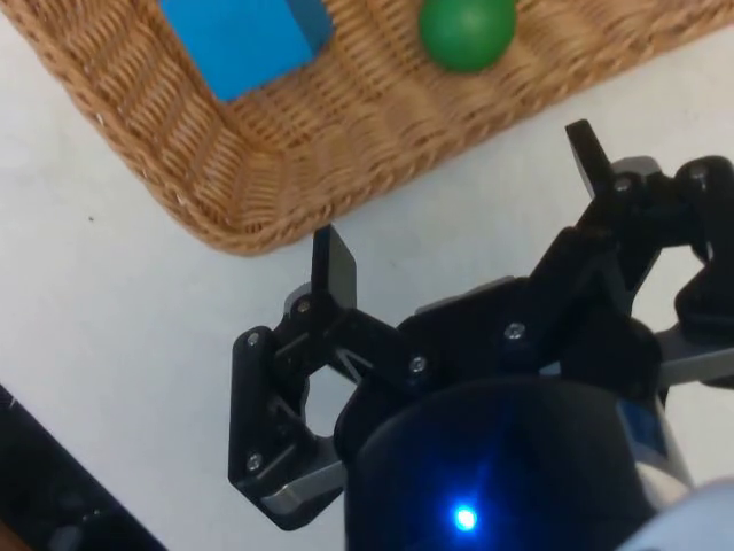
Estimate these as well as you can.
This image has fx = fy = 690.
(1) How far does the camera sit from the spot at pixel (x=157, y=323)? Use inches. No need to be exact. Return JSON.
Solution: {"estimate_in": 19}
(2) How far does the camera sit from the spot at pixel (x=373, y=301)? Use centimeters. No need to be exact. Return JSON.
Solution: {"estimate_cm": 45}
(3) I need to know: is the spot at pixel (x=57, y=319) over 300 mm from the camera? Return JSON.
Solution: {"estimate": true}
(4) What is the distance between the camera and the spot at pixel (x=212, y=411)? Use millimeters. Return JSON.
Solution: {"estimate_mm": 523}
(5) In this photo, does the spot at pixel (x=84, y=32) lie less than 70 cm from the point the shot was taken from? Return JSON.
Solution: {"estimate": true}
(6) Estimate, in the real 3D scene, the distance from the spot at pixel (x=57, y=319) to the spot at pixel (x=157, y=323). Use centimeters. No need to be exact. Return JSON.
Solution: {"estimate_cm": 7}
